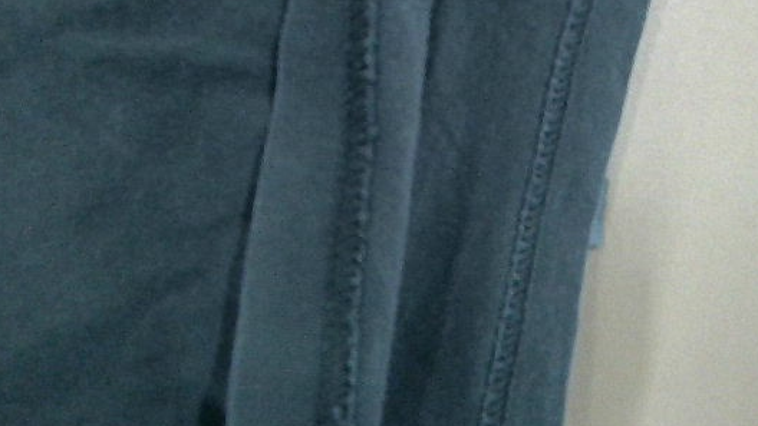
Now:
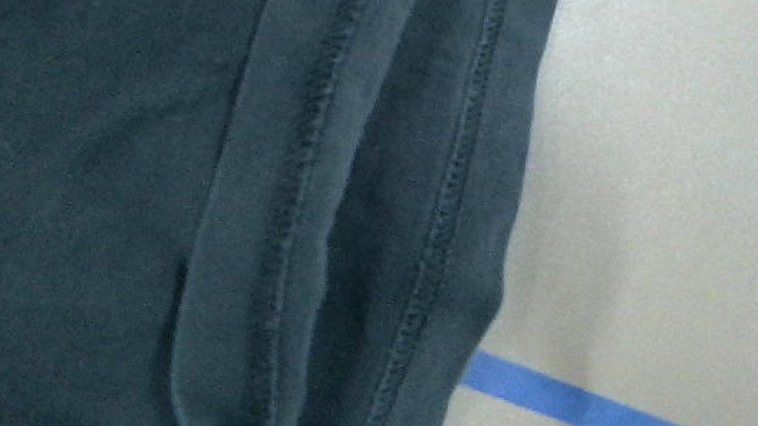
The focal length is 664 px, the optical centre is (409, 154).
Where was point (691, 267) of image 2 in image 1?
out of view
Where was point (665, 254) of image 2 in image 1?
out of view
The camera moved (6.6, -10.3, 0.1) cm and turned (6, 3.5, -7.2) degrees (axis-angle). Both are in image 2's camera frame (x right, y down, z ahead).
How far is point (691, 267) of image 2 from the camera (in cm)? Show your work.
In image 1: out of view, so can't triangulate
Depth by eye ~ 18.6 cm
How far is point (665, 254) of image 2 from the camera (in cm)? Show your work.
In image 1: out of view, so can't triangulate
Depth by eye ~ 18.4 cm
